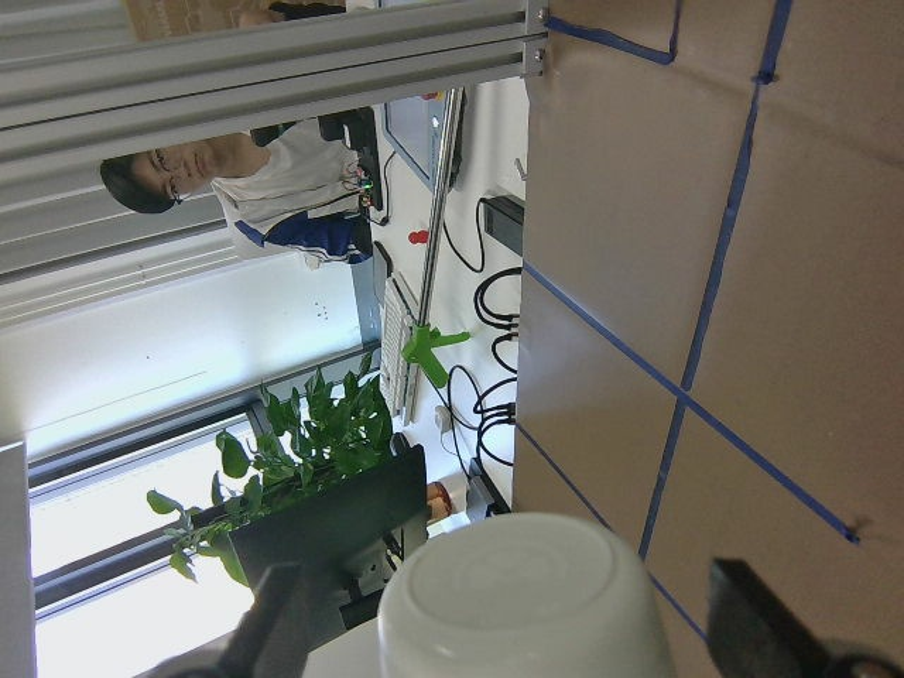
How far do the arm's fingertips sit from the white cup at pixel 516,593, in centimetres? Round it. 3cm
